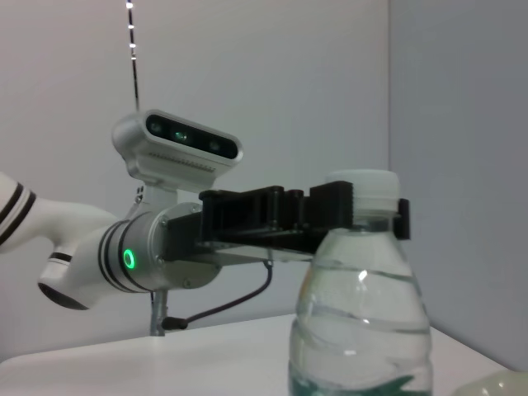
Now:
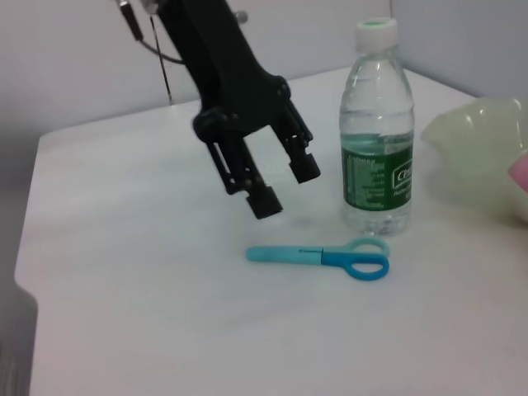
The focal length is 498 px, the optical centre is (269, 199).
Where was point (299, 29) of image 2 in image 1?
[307, 263]
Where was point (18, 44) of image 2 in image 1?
[13, 259]
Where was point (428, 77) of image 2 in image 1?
[444, 327]
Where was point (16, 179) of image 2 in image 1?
out of view
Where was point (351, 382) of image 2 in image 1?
out of view
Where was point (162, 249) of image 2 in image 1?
out of view
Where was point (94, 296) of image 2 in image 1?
out of view
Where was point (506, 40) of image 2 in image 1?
out of view
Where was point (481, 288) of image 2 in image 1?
out of view
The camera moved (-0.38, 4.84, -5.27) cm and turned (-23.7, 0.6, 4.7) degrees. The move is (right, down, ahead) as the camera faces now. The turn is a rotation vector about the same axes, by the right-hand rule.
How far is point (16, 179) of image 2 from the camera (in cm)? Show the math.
Match in image 1: out of view, so can't triangulate
Depth: about 80.4 cm
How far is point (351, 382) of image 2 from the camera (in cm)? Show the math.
Match in image 1: out of view, so can't triangulate
Depth: about 31.3 cm
